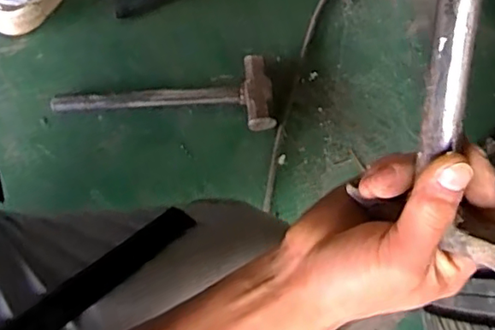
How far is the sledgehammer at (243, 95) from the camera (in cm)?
85.9
